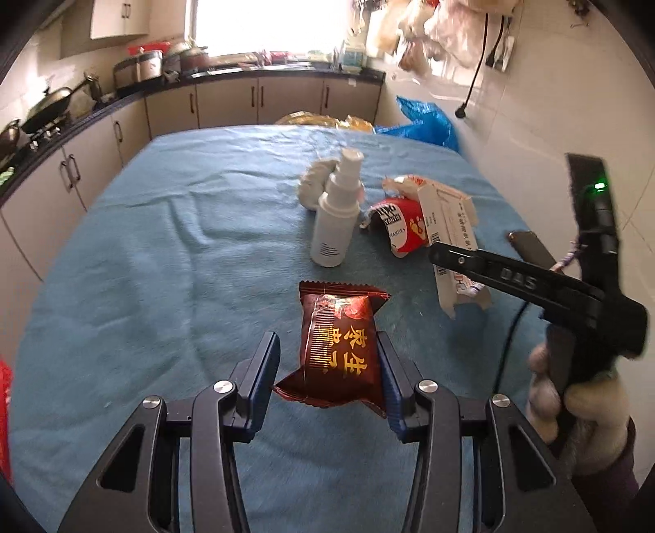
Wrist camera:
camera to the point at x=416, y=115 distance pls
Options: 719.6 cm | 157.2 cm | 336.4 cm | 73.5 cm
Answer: 73.5 cm
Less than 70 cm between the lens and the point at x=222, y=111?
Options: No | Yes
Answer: No
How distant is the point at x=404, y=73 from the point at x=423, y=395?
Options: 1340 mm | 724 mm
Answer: 1340 mm
